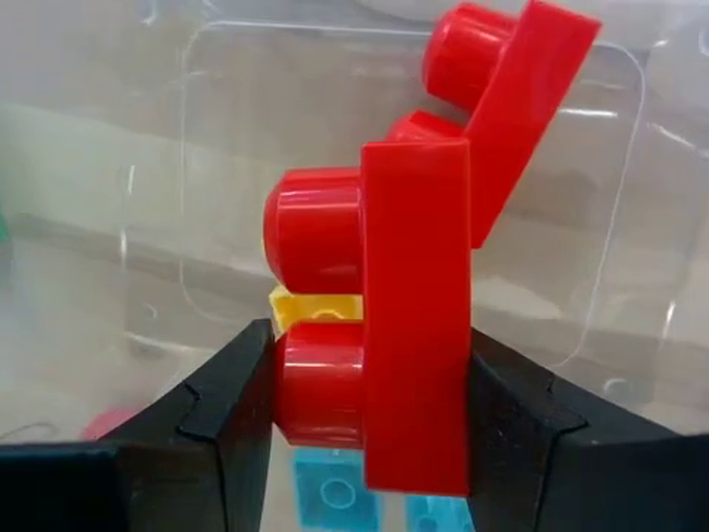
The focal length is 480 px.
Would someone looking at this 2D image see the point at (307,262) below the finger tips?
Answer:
No.
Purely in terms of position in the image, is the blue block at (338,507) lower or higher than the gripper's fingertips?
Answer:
Lower.
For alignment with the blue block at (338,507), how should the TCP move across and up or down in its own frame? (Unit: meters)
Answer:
0.003 m to the left; 0.095 m down.
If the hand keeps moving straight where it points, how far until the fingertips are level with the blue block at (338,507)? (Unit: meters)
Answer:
0.043 m.
